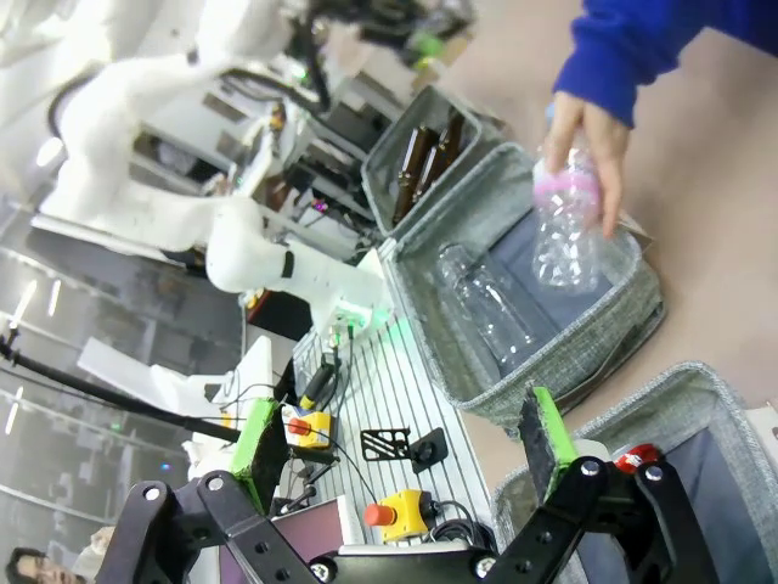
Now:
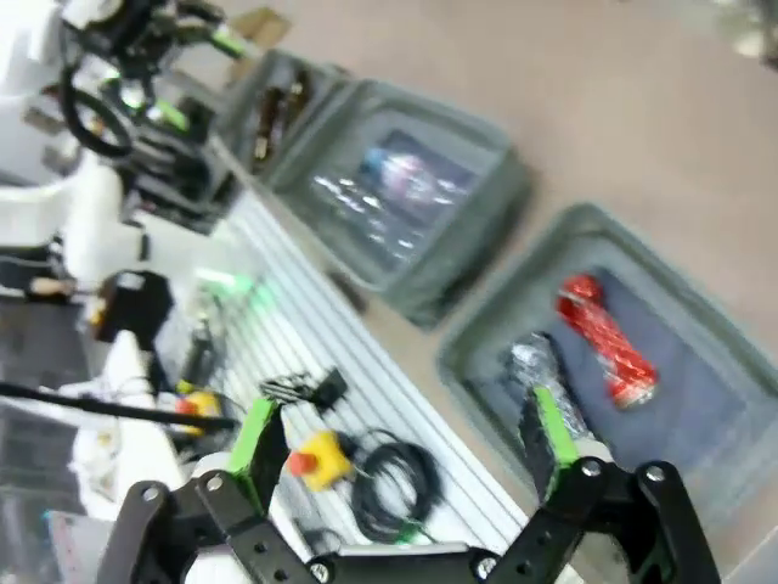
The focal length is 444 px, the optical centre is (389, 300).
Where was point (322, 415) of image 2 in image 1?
[418, 474]
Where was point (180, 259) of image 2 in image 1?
[322, 285]
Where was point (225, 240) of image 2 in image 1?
[371, 270]
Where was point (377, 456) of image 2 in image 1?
[449, 529]
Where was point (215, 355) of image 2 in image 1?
[340, 382]
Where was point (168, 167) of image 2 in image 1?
[346, 170]
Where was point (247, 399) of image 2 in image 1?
[357, 433]
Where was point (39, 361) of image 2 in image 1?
[194, 326]
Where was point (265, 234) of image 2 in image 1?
hidden
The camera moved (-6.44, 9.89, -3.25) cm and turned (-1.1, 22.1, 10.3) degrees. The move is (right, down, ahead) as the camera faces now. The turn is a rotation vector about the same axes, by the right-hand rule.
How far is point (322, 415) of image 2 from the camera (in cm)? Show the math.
Same point in image 1: (418, 474)
Lens distortion: too large to triangulate
Depth by eye ≈ 75.1 cm
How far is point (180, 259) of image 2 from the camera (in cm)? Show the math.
Same point in image 1: (322, 285)
Lens distortion: too large to triangulate
Depth by eye ≈ 88.2 cm
